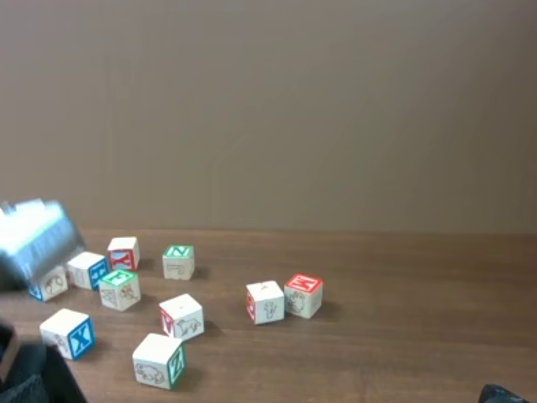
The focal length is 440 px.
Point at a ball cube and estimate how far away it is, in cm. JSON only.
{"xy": [302, 290], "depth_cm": 43.3}
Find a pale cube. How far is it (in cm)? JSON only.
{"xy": [267, 299], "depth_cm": 42.2}
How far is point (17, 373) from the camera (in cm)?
16.8
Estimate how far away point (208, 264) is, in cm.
54.2
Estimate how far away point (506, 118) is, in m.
0.557
